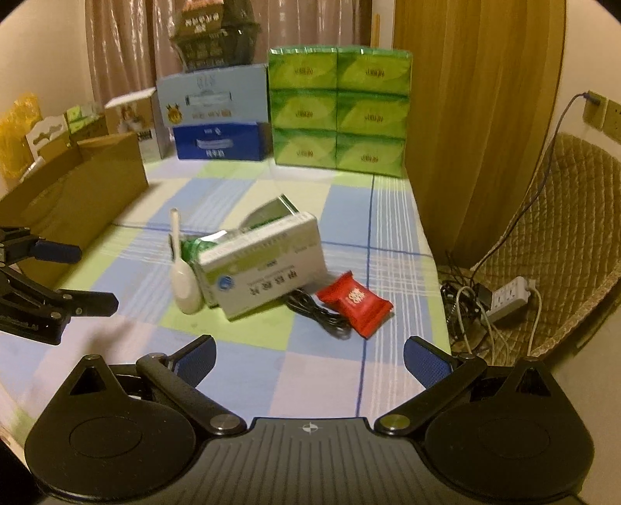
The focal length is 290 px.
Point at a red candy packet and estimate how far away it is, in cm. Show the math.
Position in the image: (353, 303)
Edge pixels: (333, 282), (381, 324)
Apparent span = √((381 − 333)² + (324 − 282)²) = 64 px
Physical span ≈ 6.7 cm
Distance = focal length × physical span / apparent span = 290 × 6.7 / 64 = 30.4 cm
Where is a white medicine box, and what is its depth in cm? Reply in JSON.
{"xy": [268, 264], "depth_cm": 27.9}
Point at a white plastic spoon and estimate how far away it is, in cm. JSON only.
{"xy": [181, 272], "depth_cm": 29.8}
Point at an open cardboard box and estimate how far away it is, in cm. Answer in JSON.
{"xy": [78, 190], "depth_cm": 34.0}
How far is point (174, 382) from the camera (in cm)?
6.9
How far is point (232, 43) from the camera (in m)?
0.425
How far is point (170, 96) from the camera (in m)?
0.505
